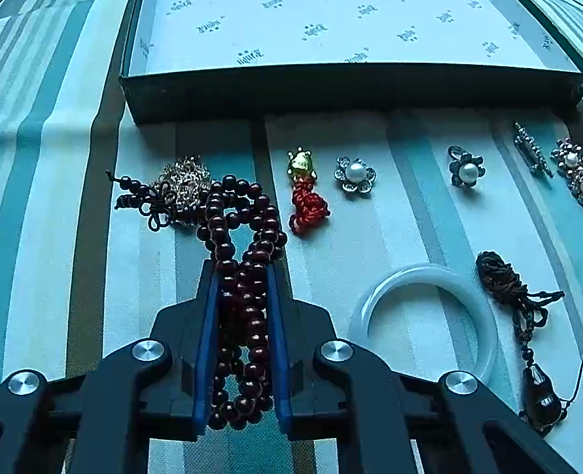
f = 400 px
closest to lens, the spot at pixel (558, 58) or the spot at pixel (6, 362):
the spot at pixel (6, 362)
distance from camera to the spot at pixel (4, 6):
313 mm
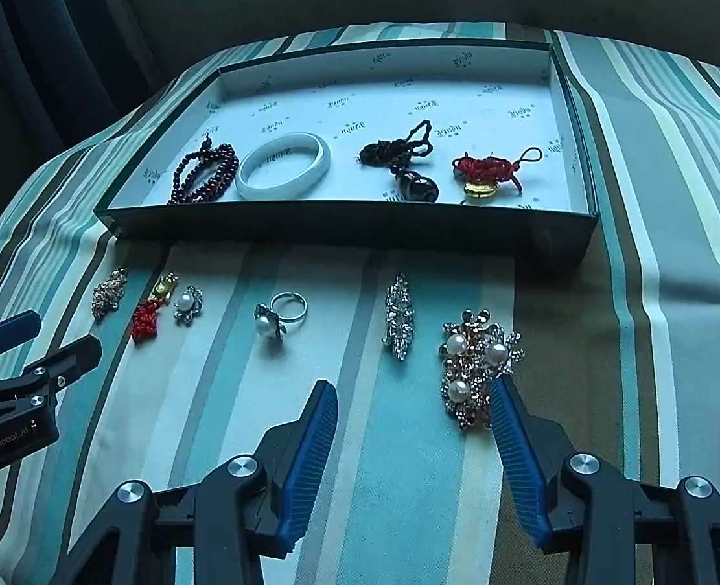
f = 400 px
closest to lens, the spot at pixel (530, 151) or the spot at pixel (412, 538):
the spot at pixel (412, 538)
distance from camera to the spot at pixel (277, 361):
188 mm
